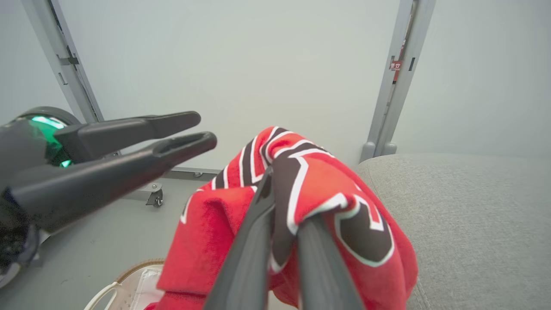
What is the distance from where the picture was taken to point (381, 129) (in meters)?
0.696

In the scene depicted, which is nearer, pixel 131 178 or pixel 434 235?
pixel 131 178

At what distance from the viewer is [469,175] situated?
0.342 meters

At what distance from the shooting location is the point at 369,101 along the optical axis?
2.132 feet

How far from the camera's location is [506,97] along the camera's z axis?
0.581m

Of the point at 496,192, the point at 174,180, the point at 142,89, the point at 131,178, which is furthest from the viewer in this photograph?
the point at 174,180

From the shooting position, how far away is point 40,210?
79mm

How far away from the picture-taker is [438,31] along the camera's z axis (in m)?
0.526

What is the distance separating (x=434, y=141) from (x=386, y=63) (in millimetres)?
311

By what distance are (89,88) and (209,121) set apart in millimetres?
453

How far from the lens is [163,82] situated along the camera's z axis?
27.42 inches

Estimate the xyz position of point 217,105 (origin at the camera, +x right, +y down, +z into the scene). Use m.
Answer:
(-0.199, -0.223, 0.719)

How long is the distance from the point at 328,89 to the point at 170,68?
505 millimetres

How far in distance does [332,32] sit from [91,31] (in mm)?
742

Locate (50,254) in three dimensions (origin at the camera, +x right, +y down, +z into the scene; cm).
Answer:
(-72.3, 27.2, 63.4)

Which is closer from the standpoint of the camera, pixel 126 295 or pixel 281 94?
pixel 126 295

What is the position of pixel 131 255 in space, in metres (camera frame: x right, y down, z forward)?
(-0.452, 0.265, 0.643)

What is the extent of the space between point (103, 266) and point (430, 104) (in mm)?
1100

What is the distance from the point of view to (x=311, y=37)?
22.65 inches

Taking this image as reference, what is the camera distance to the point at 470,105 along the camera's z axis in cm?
61.1

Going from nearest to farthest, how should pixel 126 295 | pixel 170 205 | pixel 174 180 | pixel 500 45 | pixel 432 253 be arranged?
pixel 432 253 < pixel 126 295 < pixel 500 45 < pixel 170 205 < pixel 174 180

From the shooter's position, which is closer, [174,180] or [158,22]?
[158,22]

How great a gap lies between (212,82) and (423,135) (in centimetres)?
71.0
